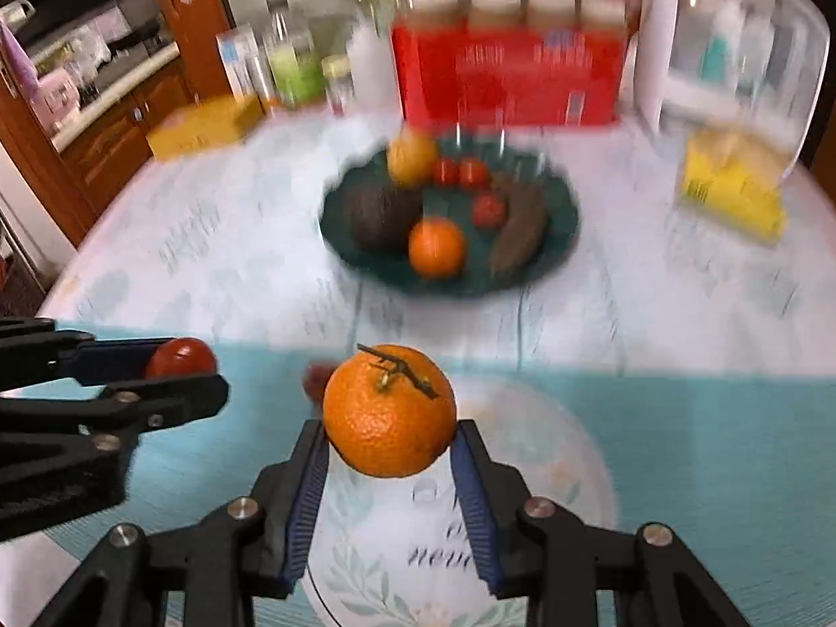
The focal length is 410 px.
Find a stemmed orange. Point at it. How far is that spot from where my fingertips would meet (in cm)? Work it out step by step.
Where the fingertips would meet: at (392, 436), depth ~ 12.9 cm
Stemmed orange: at (388, 409), depth ~ 11.1 cm
Forward = object depth - fingertip depth = 11.1 - 12.9 = -1.8 cm
Right of the fingertips ~ -0.1 cm
Down from the fingertips ~ -1.3 cm
Distance = sqrt(forward**2 + right**2 + down**2) = sqrt((-1.8)**2 + (-0.1)**2 + (-1.3)**2) = 2.2 cm
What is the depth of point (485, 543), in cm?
7.8
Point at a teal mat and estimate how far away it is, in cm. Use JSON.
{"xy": [721, 465], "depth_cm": 20.4}
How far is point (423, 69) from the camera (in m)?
0.39
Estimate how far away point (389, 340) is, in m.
0.31
